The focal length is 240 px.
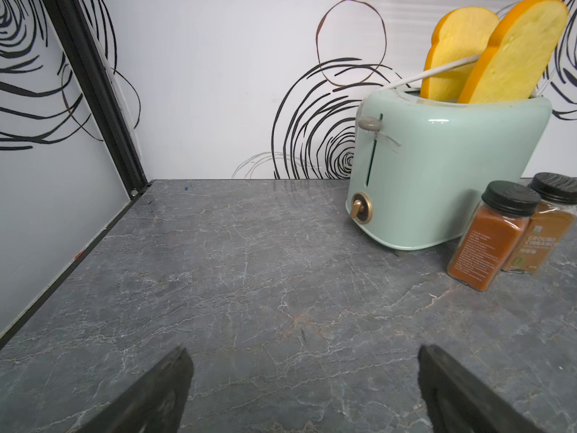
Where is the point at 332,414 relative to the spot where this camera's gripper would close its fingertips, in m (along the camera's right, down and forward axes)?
(0.026, 0.084, 0.079)

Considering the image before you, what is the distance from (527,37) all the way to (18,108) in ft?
1.81

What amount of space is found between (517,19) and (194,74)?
0.42 metres

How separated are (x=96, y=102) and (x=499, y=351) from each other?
60.1 cm

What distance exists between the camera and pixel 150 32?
15.23 inches

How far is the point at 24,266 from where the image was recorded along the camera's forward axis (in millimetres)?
310

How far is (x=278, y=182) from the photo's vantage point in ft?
1.49

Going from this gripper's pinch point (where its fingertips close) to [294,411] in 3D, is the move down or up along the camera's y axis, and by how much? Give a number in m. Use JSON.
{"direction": "down", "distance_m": 0.082}

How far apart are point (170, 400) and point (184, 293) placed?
0.19 m

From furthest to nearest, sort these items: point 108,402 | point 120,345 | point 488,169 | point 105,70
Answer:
point 105,70, point 488,169, point 120,345, point 108,402

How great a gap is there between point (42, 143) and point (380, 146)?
1.394 ft

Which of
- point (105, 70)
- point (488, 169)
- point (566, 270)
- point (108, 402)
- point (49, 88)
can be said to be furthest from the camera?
point (105, 70)

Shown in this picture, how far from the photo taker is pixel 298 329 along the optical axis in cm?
22.6

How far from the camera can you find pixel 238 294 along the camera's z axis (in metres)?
0.26

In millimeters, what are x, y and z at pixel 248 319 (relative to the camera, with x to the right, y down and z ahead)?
(-38, 93, 237)

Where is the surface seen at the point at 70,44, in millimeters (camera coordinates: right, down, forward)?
(-306, -228, 366)

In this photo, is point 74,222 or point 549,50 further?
point 74,222

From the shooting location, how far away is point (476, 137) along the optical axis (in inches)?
8.61

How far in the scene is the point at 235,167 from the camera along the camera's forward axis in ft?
1.62

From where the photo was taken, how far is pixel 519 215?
0.20 m

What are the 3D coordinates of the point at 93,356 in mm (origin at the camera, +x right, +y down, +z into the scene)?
(-164, 111, 216)

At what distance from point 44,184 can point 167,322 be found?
26.2 cm

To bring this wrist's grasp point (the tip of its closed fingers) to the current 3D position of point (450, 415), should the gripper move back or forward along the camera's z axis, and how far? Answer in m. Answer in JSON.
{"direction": "back", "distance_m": 0.019}

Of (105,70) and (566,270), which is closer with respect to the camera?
(566,270)

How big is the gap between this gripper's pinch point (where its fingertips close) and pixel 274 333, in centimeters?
14.0

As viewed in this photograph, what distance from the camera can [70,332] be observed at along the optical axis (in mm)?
234

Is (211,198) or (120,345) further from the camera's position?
(211,198)
